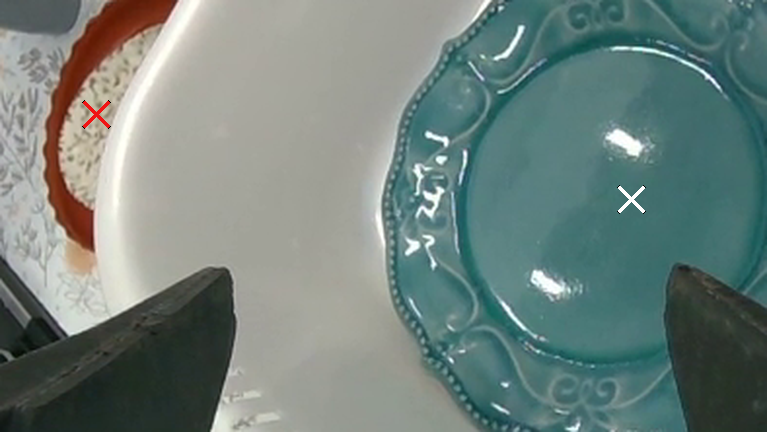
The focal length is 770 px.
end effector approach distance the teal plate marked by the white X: 11.2 centimeters
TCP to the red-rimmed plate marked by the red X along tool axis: 26.6 centimeters
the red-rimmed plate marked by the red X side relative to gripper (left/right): left
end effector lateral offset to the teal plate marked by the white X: right by 7.1 centimeters
